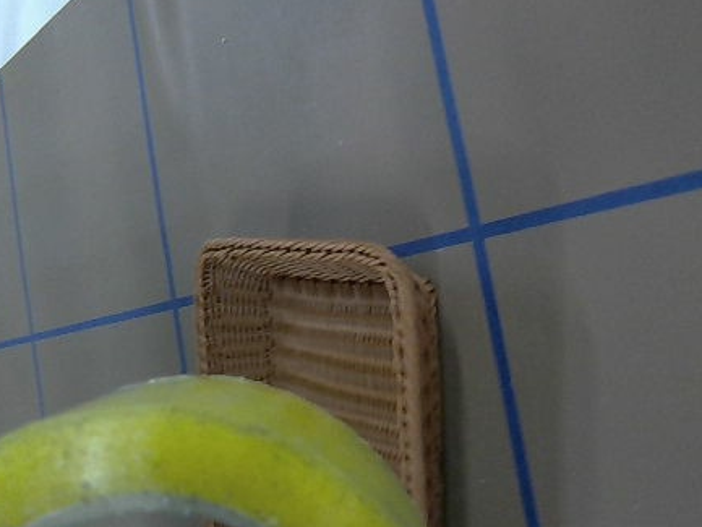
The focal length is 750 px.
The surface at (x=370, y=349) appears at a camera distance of 22.4 inches.
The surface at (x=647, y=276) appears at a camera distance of 16.7 inches.
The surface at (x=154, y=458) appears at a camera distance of 4.4 inches.
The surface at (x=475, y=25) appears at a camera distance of 19.6 inches.
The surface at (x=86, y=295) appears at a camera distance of 37.0 inches.
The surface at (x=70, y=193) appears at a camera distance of 37.7 inches.
